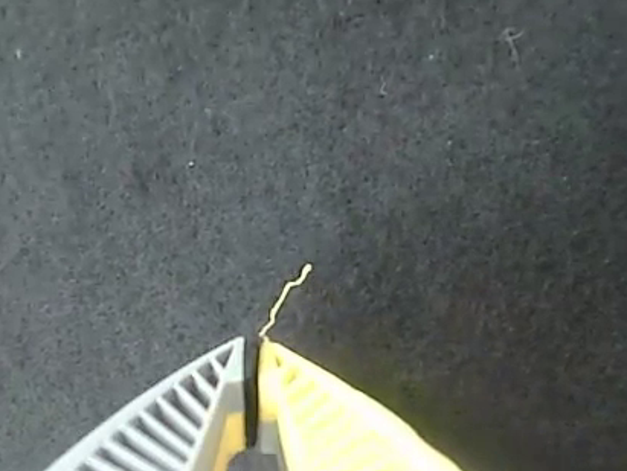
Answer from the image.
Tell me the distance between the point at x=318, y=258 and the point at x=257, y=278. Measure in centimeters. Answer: 1.4 centimeters.
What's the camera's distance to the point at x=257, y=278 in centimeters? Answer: 14.4 centimeters.
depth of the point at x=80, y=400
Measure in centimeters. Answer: 15.3 centimeters.
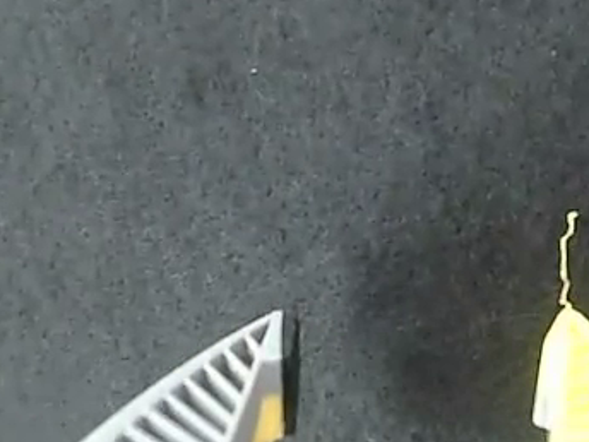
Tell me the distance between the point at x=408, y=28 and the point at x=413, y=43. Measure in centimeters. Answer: 0.3 centimeters.
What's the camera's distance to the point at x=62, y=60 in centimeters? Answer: 16.3 centimeters.
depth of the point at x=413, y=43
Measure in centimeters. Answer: 13.7 centimeters.
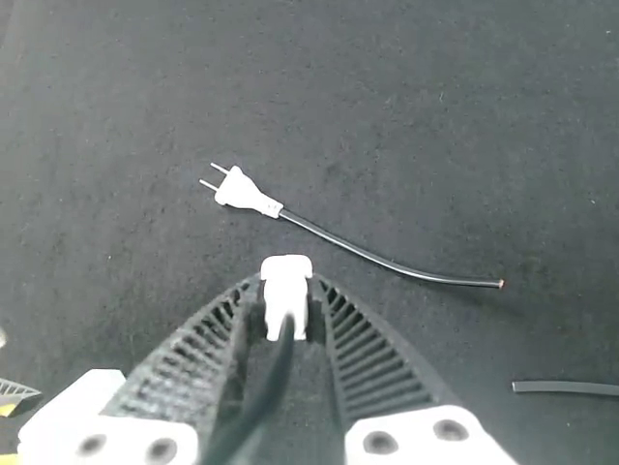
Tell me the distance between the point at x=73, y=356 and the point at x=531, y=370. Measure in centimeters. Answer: 24.4 centimeters.
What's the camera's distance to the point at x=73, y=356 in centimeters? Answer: 25.4 centimeters.
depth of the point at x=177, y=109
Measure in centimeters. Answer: 30.3 centimeters.
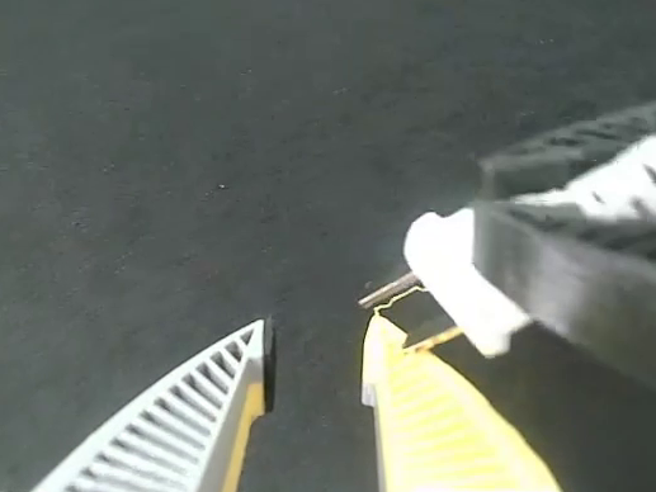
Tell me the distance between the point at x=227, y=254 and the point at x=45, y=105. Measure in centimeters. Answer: 15.5 centimeters.
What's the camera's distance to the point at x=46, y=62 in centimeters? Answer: 34.2 centimeters.
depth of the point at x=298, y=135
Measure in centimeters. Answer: 29.5 centimeters.
